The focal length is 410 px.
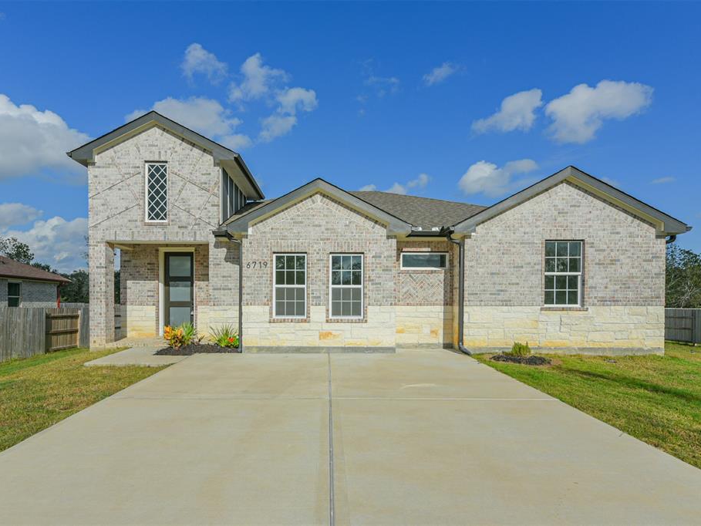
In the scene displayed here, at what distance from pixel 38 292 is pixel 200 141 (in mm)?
17291

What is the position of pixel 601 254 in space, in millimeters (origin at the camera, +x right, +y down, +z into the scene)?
(7327, -234, 12178)

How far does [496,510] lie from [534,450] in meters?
1.56

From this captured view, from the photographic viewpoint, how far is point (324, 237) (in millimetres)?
11685

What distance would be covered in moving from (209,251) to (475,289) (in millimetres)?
8085

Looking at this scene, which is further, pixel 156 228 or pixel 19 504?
pixel 156 228

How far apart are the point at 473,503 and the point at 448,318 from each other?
31.1 feet

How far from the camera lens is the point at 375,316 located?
11.6m

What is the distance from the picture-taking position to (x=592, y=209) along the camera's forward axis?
1221 cm

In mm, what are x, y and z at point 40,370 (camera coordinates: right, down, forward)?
(-7523, 2610, 9892)

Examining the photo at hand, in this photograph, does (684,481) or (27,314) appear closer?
(684,481)

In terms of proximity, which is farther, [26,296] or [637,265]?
[26,296]

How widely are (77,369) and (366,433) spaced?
8.20 m

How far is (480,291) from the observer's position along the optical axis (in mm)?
12119

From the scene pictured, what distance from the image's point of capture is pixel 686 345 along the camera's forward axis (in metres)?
16.8

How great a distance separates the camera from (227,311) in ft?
40.8

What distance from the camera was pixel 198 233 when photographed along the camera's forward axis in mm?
12394

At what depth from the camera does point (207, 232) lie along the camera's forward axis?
12.4 meters

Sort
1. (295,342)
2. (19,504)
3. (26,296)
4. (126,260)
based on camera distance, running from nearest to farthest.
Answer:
1. (19,504)
2. (295,342)
3. (126,260)
4. (26,296)

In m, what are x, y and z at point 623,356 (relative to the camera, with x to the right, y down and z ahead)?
(7.84, 2.70, 12.01)

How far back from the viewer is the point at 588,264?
39.9ft

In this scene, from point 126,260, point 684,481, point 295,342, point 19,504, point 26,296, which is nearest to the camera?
point 19,504

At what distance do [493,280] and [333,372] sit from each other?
19.4 feet
